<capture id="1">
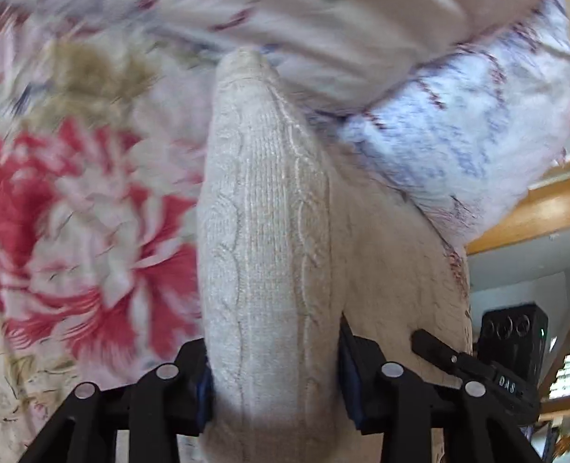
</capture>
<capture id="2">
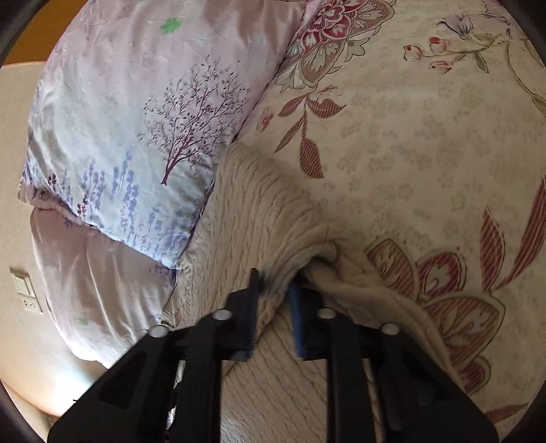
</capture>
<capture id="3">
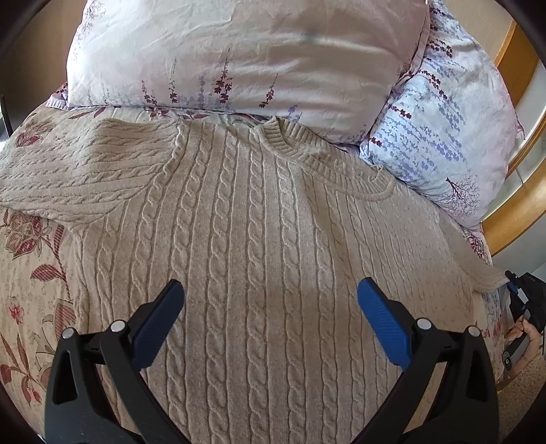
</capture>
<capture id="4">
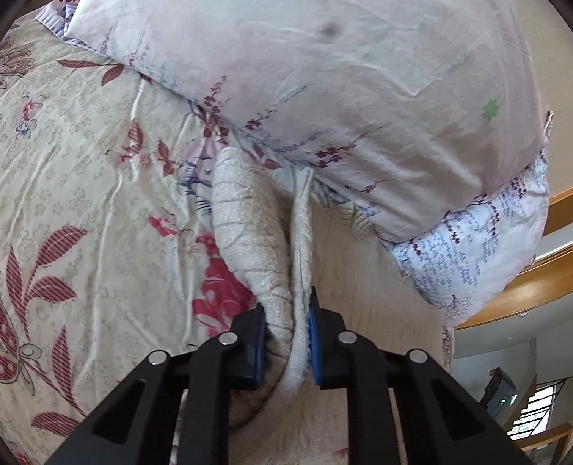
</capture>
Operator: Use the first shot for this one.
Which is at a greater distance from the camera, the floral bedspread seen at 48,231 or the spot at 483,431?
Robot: the floral bedspread seen at 48,231
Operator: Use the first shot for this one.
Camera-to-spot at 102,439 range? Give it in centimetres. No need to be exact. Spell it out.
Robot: five centimetres
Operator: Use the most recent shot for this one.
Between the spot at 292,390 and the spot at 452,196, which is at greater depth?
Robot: the spot at 452,196
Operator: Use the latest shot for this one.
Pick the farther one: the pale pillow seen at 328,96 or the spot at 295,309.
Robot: the pale pillow seen at 328,96
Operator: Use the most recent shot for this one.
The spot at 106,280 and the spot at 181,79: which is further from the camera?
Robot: the spot at 181,79
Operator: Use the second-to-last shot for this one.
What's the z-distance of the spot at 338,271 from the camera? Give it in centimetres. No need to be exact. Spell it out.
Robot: seventeen centimetres
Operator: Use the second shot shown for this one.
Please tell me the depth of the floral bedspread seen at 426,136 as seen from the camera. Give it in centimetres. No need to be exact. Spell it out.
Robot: seven centimetres
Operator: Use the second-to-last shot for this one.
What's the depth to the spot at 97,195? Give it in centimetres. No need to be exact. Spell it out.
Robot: thirteen centimetres
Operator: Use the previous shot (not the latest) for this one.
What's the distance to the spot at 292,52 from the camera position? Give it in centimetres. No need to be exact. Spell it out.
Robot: seventeen centimetres
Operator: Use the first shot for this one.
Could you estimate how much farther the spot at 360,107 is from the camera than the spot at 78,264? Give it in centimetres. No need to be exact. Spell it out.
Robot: fifteen centimetres
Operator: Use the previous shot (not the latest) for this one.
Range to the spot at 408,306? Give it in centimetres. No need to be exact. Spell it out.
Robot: seventeen centimetres
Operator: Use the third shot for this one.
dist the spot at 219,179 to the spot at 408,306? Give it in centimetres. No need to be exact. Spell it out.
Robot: twenty-three centimetres
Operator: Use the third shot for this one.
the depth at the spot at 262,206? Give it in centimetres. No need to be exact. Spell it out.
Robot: eighteen centimetres
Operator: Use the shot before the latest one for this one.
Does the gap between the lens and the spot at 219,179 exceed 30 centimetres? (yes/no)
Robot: no
